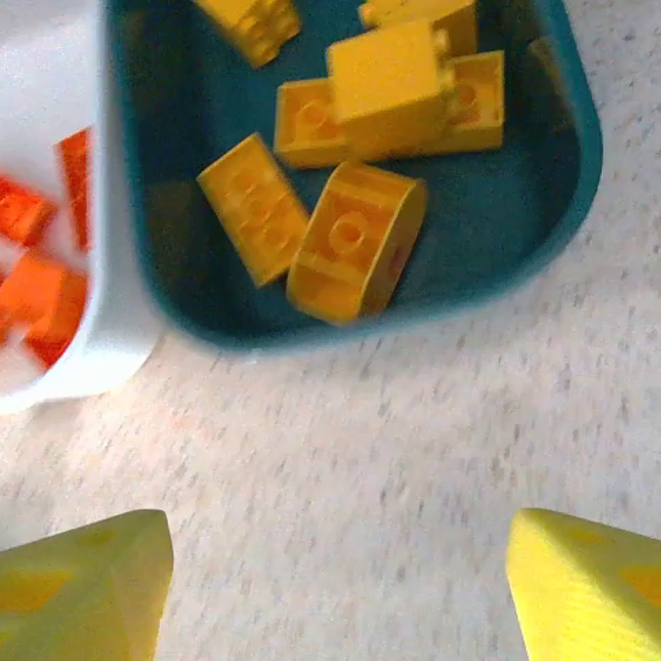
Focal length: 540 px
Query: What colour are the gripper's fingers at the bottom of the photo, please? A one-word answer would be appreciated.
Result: Yellow
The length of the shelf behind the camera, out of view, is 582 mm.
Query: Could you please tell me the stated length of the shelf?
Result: 582 mm
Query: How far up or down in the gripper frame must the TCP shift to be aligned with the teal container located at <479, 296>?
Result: Up by 11 millimeters.
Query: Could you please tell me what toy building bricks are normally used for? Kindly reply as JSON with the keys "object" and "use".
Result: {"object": "toy building bricks", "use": "fitting together to build models and structures"}
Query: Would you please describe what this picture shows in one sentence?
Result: A gripper's two yellow fingers are over a pale speckled surface, near a dark teal container of yellow toy bricks and a white container of orange-red ones.
